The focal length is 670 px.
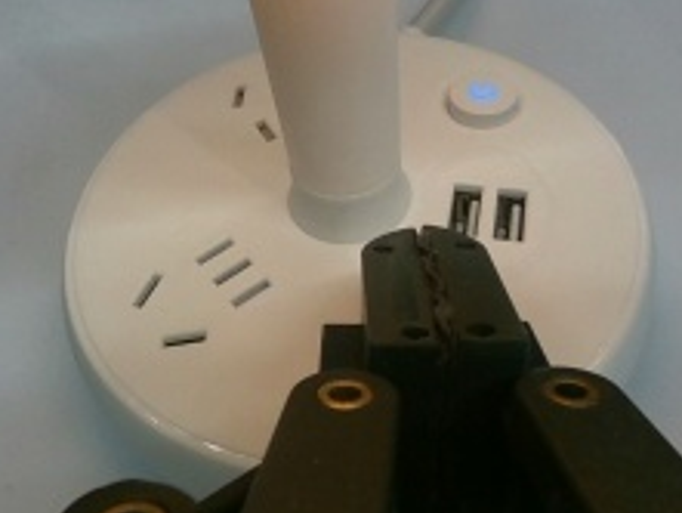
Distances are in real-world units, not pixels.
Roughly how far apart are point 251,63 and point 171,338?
3.16 inches

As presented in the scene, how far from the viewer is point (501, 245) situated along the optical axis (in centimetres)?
12.7

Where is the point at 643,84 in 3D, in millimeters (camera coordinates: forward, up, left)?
(195, 50, -89)

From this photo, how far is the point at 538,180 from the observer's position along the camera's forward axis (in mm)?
136

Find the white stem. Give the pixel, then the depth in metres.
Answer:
(325, 47), 0.100 metres

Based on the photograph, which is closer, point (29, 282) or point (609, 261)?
point (609, 261)

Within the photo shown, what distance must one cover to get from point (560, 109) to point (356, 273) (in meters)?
0.06

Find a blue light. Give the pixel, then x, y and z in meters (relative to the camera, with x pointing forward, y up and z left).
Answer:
[482, 97], at (0.149, 0.035, -0.032)

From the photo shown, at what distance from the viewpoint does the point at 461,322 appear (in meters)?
0.08

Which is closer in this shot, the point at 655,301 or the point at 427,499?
the point at 427,499

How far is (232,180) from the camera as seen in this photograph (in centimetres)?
14.5

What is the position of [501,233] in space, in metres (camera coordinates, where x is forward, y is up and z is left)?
(0.129, 0.004, -0.031)

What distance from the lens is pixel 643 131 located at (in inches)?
7.23

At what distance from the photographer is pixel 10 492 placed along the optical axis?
0.461ft

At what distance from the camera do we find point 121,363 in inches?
4.76

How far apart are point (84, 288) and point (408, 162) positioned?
0.07 metres

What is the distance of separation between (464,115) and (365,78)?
47mm

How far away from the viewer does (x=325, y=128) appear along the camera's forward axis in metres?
0.11

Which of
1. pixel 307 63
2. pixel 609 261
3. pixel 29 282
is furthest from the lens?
pixel 29 282
